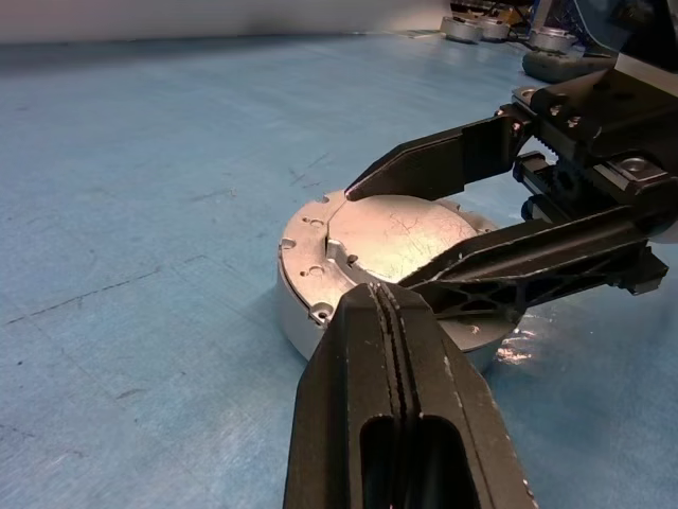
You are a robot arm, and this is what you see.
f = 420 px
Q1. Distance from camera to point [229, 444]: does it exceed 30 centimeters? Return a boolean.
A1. false

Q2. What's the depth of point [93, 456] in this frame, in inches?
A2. ~4.7 inches

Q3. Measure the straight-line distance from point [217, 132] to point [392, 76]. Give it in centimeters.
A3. ~30.6 centimeters

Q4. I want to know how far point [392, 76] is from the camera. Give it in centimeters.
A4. ~54.3 centimeters

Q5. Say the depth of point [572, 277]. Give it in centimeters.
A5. ~11.9 centimeters

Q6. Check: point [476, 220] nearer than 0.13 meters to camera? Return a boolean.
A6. false

